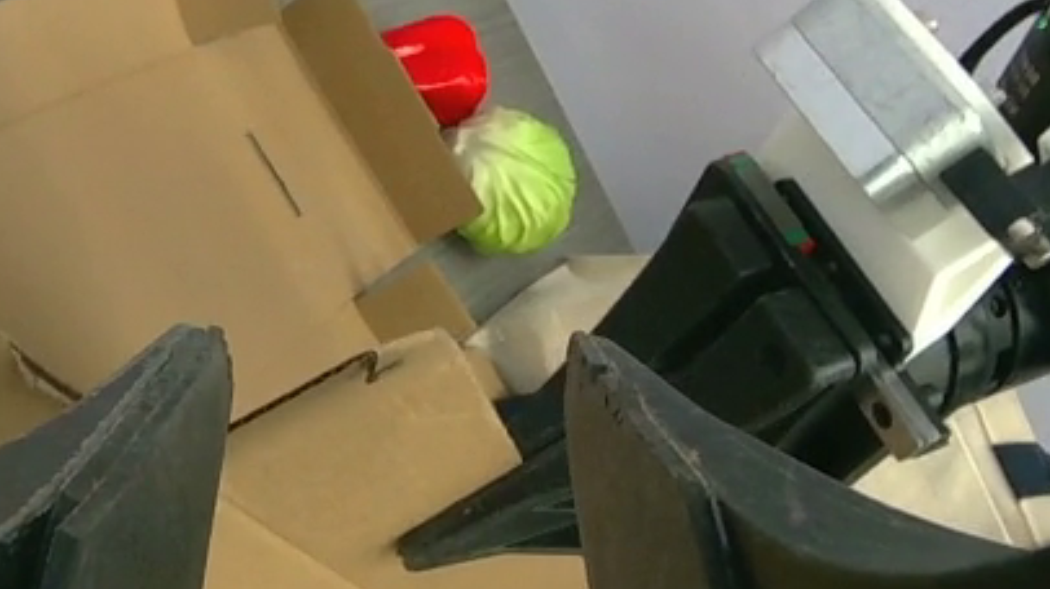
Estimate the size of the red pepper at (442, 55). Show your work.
True size ≈ 6.6 cm
Edge pixels: (420, 22), (475, 106)
Size in pixels = √((475 − 420)² + (106 − 22)²) = 100 px
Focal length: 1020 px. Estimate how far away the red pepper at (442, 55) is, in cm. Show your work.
Depth = focal length × true size / size in pixels = 1020 × 6.6 / 100 = 67.3 cm
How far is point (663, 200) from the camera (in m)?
0.869
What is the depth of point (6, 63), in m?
0.516
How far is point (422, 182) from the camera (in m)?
0.640
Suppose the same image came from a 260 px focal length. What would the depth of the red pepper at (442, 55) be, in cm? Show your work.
Depth = focal length × true size / size in pixels = 260 × 6.6 / 100 = 17.2 cm
